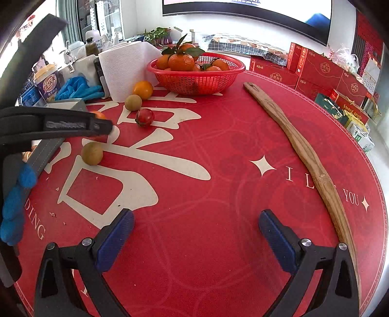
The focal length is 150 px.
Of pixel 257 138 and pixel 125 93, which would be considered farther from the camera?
pixel 125 93

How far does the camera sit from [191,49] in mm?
196

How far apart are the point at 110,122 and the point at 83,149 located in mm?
44

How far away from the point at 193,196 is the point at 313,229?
121mm

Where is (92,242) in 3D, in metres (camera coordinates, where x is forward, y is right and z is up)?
(0.061, -0.057, -0.042)

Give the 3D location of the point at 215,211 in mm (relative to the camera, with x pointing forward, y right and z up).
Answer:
(116, 16, -36)

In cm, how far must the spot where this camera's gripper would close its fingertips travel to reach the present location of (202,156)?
5.2

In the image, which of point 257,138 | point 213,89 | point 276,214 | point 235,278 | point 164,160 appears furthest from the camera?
point 213,89

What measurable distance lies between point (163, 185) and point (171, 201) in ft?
0.06

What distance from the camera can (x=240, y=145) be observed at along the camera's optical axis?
0.522 feet

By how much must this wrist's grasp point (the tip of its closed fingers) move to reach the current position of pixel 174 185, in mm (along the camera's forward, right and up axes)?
(1, -20, 20)

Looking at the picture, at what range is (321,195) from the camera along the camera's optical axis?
117mm

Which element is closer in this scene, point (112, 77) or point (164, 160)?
point (164, 160)

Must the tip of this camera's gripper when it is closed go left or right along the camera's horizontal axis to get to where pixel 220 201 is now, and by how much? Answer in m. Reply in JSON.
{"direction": "right", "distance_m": 0.019}

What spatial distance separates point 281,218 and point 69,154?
0.26 meters

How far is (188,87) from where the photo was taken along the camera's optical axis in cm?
19.8

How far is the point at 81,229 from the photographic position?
0.330 feet

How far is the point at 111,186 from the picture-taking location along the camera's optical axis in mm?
128

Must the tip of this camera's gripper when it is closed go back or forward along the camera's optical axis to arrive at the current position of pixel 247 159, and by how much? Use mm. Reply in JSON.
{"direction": "forward", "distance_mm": 19}

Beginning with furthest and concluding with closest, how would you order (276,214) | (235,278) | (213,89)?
(213,89) → (276,214) → (235,278)

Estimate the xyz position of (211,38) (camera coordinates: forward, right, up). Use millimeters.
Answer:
(1024, 150, 1192)

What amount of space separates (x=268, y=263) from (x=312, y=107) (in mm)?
324

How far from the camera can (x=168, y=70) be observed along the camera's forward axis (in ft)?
0.69

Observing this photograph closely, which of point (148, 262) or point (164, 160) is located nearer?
point (148, 262)

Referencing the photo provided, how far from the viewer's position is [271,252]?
9.3 centimetres

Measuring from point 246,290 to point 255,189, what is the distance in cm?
8.8

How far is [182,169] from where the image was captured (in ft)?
0.46
